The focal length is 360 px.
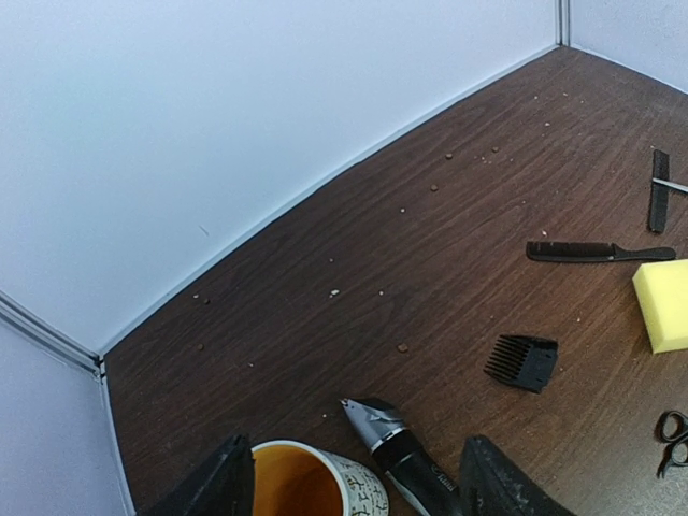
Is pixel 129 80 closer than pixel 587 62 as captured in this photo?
Yes

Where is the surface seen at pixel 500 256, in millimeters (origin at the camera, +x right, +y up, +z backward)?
(161, 14, -376)

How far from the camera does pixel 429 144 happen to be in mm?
524

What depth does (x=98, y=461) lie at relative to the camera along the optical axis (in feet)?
1.21

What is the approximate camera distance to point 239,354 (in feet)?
1.33

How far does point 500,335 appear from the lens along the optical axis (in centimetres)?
32.6

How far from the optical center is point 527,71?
0.58 meters

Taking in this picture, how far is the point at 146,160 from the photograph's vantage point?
0.40 m

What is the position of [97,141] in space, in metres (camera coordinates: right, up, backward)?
(-0.313, 0.156, -0.348)

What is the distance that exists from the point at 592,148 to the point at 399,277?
13.59 inches

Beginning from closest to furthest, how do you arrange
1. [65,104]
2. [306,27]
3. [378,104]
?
1. [65,104]
2. [306,27]
3. [378,104]

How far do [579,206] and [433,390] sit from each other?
0.928 ft

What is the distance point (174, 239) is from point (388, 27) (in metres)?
0.45

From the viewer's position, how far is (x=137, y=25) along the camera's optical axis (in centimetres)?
29.7

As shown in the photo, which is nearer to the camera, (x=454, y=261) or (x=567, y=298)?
(x=567, y=298)

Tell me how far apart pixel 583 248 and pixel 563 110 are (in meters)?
0.29

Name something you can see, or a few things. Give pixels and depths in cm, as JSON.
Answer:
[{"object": "black trimmer", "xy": [414, 471], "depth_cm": 24.7}]

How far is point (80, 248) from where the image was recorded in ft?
1.32
